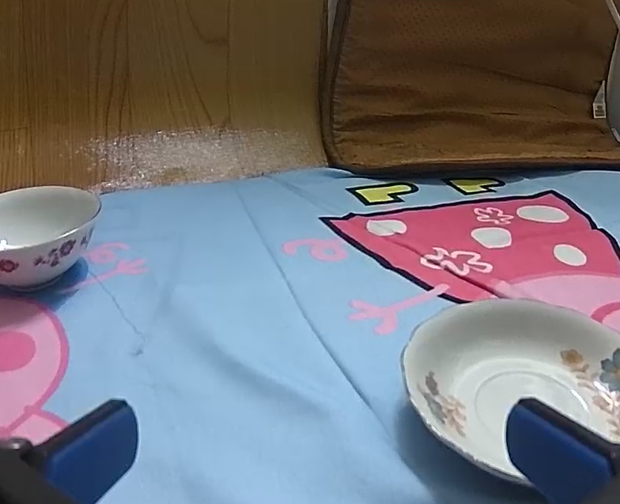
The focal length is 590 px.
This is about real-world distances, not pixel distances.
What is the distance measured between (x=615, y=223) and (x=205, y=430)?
347mm

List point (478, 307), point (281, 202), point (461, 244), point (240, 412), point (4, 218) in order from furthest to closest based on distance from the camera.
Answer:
point (281, 202) > point (461, 244) > point (4, 218) > point (478, 307) > point (240, 412)

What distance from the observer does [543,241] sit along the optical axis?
38.0 cm

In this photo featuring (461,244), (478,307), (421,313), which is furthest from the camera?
(461,244)

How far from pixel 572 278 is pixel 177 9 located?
37.4 cm

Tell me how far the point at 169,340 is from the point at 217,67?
0.307 metres

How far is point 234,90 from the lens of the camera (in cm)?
51.5

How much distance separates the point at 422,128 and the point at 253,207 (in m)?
0.222

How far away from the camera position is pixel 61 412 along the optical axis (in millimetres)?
223

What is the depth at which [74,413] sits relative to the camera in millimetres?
225

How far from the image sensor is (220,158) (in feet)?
1.672

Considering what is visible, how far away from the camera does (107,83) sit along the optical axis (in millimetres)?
469

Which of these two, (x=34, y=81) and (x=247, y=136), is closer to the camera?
(x=34, y=81)

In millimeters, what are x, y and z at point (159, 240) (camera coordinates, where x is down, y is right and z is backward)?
(-8, -96, -368)

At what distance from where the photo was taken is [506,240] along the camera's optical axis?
1.245ft

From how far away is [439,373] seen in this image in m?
0.241

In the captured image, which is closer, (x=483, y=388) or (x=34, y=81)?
(x=483, y=388)

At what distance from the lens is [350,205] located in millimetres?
433

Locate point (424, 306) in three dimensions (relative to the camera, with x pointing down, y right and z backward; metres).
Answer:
(0.029, 0.060, -0.305)

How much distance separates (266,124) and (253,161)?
4.0cm

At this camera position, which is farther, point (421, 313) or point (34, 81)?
point (34, 81)

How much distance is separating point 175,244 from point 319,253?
0.090 m

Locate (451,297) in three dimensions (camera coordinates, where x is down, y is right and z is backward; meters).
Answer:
(0.025, 0.077, -0.315)
